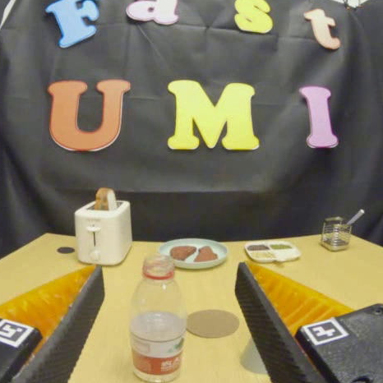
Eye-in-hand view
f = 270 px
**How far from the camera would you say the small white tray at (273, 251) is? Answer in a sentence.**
The image puts the small white tray at (273, 251) at a depth of 31.2 inches.

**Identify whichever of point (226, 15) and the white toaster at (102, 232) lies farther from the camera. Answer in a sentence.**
Comparing the white toaster at (102, 232) and point (226, 15), the more distant object is point (226, 15).

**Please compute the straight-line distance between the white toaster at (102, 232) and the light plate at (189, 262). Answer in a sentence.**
A string stretched from the white toaster at (102, 232) to the light plate at (189, 262) would measure 9.8 inches.

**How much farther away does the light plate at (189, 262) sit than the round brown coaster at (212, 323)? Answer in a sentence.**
Seen from the camera, the light plate at (189, 262) lies further off than the round brown coaster at (212, 323) by about 10.9 inches.

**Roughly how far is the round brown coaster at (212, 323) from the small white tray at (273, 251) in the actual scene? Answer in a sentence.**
The straight-line distance between the round brown coaster at (212, 323) and the small white tray at (273, 251) is 16.8 inches.

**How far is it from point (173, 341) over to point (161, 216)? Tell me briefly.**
Straight-line distance, point (173, 341) to point (161, 216): 27.8 inches.

